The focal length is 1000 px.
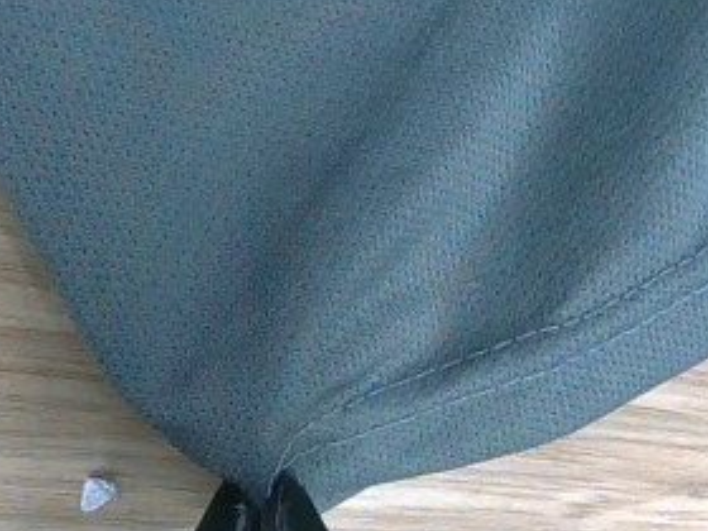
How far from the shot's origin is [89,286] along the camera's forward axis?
12.9 centimetres

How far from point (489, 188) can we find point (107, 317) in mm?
60

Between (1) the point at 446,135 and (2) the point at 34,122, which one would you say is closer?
(2) the point at 34,122

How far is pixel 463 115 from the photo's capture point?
0.146 meters

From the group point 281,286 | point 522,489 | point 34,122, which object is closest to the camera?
point 34,122

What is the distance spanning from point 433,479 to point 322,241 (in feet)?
0.157

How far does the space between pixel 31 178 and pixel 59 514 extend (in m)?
0.048

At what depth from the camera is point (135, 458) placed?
0.456 ft

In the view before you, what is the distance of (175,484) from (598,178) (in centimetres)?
7.9

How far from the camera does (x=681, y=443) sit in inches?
7.33

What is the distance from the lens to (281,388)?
5.64 inches

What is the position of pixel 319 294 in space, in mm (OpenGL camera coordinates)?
(-5, -4, -142)

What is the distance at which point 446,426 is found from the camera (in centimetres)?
15.9

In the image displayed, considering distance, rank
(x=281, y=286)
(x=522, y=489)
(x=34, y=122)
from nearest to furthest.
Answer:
(x=34, y=122), (x=281, y=286), (x=522, y=489)

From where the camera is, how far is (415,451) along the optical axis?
0.158 m

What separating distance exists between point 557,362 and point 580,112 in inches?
1.55

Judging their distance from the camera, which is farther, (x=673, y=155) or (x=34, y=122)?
(x=673, y=155)

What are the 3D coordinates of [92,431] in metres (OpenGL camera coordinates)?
(-0.037, -0.023, -0.135)

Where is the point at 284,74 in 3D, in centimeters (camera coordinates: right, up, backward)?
(-0.9, 2.5, -13.5)

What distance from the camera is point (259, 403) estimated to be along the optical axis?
0.143 metres

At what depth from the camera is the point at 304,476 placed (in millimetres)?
150

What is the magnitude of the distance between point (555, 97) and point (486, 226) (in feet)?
0.070

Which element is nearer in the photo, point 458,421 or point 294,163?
point 294,163
